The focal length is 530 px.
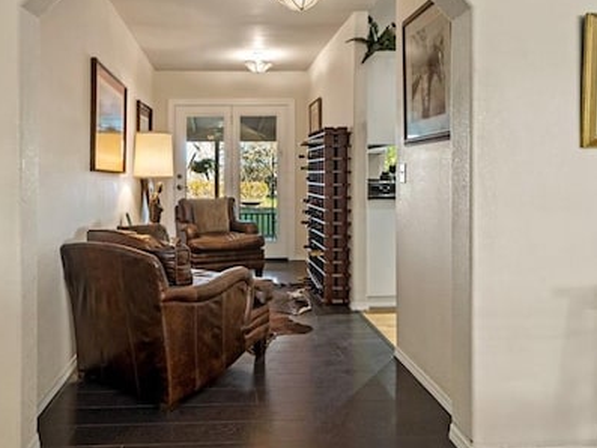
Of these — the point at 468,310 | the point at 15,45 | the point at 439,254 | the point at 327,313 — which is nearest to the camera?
the point at 15,45

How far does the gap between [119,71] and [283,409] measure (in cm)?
322

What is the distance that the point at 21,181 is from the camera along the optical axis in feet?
6.21

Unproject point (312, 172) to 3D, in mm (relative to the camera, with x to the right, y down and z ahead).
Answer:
(121, -522, 5293)

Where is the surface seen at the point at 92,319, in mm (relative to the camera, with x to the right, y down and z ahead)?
(-1090, 505, 2710)

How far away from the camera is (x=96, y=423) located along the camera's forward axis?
238 cm

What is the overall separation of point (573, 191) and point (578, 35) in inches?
24.2

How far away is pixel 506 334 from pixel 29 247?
1914 millimetres

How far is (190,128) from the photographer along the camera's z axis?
274 inches

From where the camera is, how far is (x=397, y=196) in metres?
3.45

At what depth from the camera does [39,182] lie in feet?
8.21

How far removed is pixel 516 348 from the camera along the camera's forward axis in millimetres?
2250

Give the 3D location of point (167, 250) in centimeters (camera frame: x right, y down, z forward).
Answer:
(-64, 13, 254)

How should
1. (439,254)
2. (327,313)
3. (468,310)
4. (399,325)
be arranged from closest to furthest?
(468,310) < (439,254) < (399,325) < (327,313)

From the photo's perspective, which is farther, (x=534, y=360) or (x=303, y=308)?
(x=303, y=308)

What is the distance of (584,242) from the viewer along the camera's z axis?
2265mm

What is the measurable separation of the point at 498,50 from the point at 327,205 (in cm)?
263

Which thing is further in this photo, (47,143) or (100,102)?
(100,102)

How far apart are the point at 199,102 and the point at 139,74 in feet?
4.90

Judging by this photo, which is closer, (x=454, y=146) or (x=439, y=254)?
(x=454, y=146)

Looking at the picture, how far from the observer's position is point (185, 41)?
17.3 feet

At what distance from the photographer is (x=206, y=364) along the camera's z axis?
2.69 meters

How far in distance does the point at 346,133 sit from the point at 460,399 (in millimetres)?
2764
